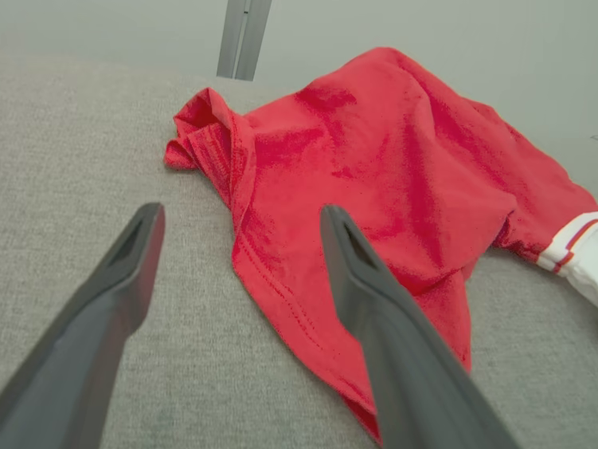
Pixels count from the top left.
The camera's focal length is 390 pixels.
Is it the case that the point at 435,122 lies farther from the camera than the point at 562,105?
no
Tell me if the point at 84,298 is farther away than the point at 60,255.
no
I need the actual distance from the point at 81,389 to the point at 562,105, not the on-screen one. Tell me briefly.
About 124.1 cm, straight-line.
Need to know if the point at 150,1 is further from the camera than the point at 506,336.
yes
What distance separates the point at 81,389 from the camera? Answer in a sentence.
I'd say 6.0 cm.
